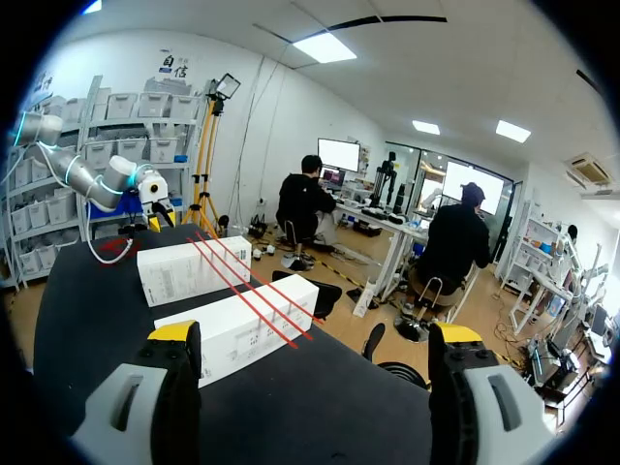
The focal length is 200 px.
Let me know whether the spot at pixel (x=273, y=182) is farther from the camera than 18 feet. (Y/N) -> N
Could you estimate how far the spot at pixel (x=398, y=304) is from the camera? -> ~6 feet
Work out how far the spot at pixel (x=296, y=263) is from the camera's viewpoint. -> ~7 feet
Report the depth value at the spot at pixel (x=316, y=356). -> ~1 foot
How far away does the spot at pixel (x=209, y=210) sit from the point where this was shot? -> ~8 feet
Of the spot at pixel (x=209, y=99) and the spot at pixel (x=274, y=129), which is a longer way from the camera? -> the spot at pixel (x=274, y=129)
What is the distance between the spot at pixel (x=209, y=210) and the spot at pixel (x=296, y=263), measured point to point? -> ~5 feet
